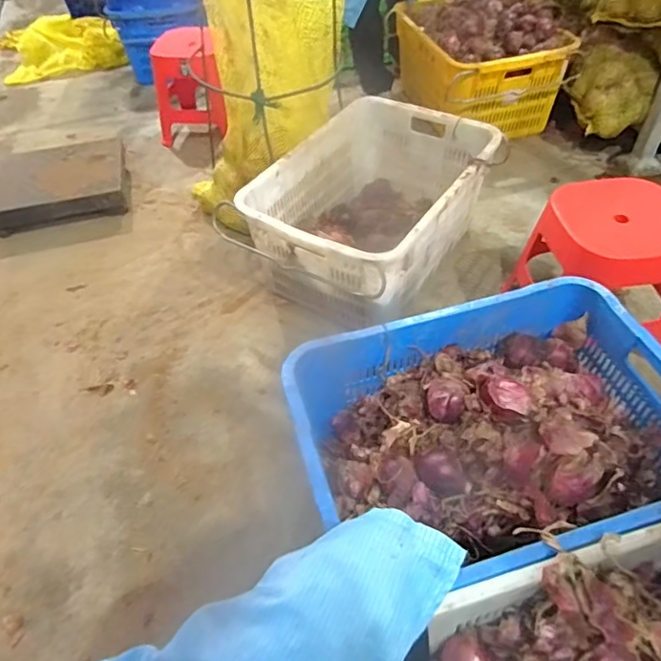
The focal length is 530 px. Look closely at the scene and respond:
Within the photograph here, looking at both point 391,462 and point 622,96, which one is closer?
point 391,462

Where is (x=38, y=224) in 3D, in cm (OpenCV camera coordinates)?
(-89.6, -32.4, 163.1)

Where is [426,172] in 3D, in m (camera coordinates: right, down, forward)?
(0.282, -0.465, 1.563)

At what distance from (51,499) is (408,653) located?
863 millimetres

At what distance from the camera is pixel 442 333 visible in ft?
3.159

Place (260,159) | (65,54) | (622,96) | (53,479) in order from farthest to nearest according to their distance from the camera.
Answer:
1. (65,54)
2. (622,96)
3. (260,159)
4. (53,479)

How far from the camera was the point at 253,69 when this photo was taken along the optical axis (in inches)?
48.85

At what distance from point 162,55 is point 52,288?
88.3 cm

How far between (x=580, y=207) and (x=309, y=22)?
0.836 metres

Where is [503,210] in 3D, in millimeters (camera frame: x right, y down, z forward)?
(525, -363, 1608)

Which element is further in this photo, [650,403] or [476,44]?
[476,44]

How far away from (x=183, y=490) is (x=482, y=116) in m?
1.484

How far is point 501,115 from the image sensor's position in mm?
1770

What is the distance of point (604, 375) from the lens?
1.000 metres

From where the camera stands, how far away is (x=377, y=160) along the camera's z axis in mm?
1587

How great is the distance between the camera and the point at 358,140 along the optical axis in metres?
1.532

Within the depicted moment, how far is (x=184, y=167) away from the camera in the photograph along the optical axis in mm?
1831

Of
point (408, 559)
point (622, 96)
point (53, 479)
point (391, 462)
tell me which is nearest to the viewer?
point (408, 559)

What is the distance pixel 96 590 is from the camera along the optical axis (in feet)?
3.136

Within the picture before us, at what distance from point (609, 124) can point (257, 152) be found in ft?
3.608

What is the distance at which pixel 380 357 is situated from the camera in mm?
954

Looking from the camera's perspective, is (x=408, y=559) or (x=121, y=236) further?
(x=121, y=236)

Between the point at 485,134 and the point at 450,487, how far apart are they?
92.0cm
